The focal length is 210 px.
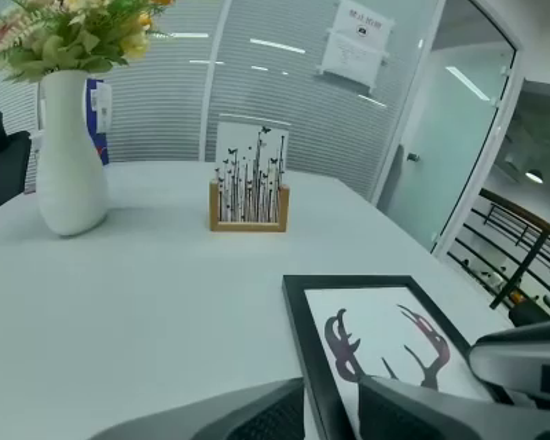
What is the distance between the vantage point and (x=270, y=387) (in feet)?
0.27

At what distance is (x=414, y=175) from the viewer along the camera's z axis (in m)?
1.98

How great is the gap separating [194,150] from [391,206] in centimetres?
218.0

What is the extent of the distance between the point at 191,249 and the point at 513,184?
5396 millimetres

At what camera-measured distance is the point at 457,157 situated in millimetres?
1454

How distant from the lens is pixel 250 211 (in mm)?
287

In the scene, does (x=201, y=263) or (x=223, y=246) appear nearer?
(x=201, y=263)

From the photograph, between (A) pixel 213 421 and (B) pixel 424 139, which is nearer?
(A) pixel 213 421

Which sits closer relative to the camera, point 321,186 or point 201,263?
point 201,263

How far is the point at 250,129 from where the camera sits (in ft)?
0.89

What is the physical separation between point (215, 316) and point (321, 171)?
124.0cm

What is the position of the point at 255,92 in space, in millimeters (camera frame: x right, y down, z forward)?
(-127, -671, 1090)

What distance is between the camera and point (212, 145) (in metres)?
1.17

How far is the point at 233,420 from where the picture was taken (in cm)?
5.2

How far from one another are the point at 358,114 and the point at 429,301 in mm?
1270

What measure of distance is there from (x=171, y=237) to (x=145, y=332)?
5.47 inches

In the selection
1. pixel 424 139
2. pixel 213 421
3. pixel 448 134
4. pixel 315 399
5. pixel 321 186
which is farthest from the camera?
pixel 424 139

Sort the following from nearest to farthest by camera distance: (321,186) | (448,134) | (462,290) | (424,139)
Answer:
(462,290), (321,186), (448,134), (424,139)

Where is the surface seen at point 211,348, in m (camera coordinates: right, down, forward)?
(-0.046, 0.081, 0.121)

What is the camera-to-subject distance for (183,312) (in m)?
0.15

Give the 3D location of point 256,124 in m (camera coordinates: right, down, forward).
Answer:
(-0.026, -0.122, 0.271)

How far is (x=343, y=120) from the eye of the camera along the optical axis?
3.830 ft
